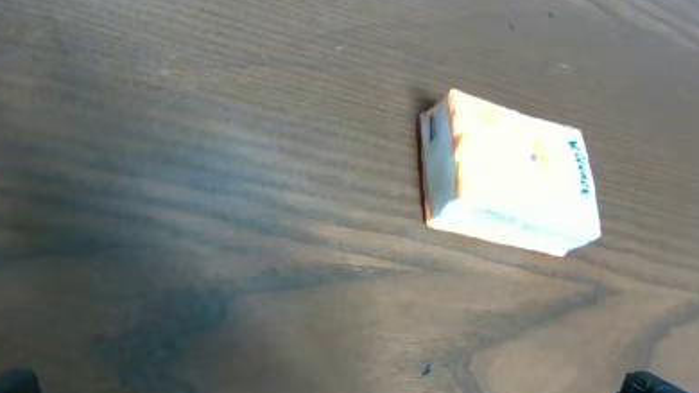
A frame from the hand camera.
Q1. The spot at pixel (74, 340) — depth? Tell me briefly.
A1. It's about 6.2 inches away.

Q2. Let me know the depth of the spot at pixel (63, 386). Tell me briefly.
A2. That's 6.0 inches.

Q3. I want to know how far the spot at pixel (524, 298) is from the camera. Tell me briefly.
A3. The camera is 9.6 inches from the spot at pixel (524, 298).

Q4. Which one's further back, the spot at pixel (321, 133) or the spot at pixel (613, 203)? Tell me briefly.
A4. My answer is the spot at pixel (613, 203).

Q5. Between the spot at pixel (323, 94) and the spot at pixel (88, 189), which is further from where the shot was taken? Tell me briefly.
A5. The more distant is the spot at pixel (323, 94).

